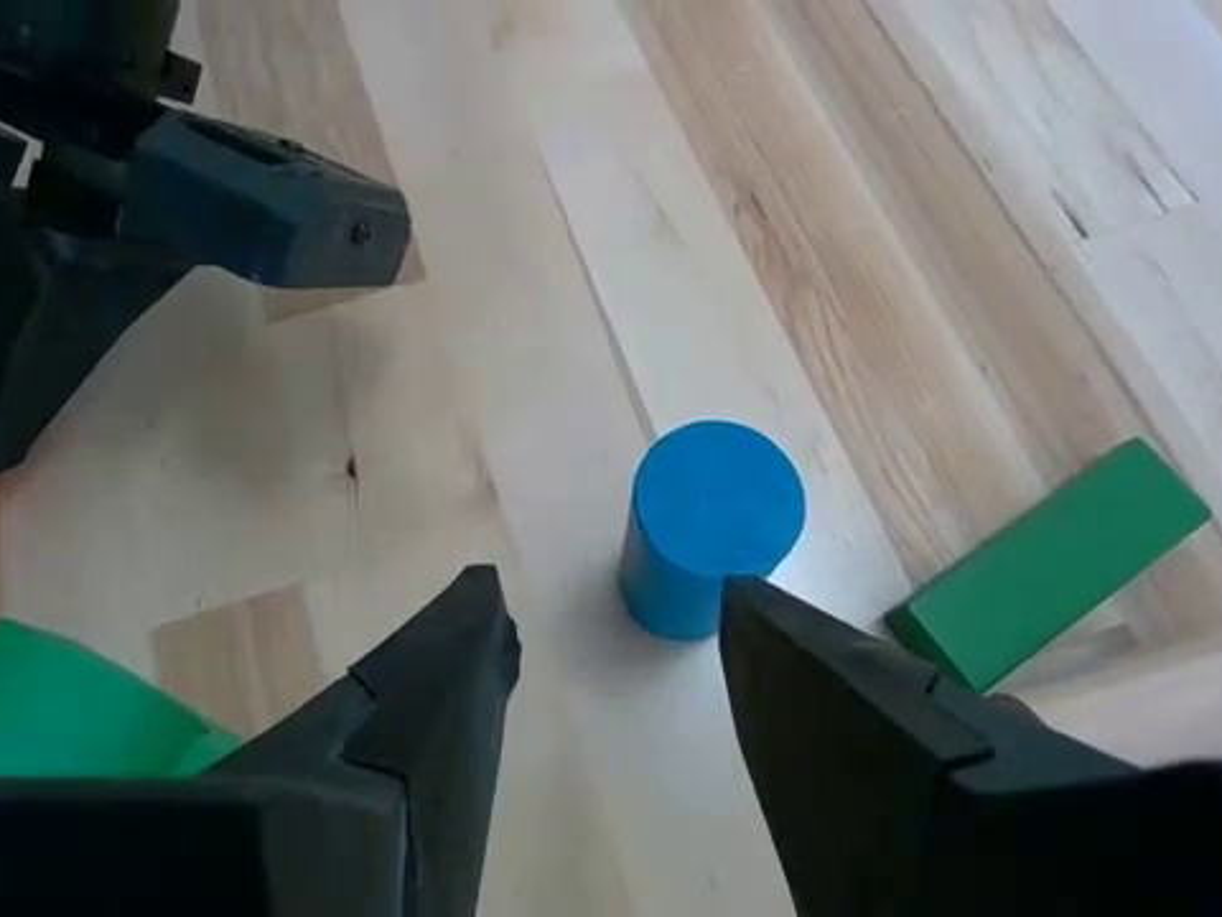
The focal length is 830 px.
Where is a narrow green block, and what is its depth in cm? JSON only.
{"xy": [994, 610], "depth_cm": 18.0}
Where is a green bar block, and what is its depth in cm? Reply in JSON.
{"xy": [44, 711], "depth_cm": 17.4}
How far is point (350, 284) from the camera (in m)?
0.168
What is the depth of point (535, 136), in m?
0.251
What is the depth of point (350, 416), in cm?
21.8
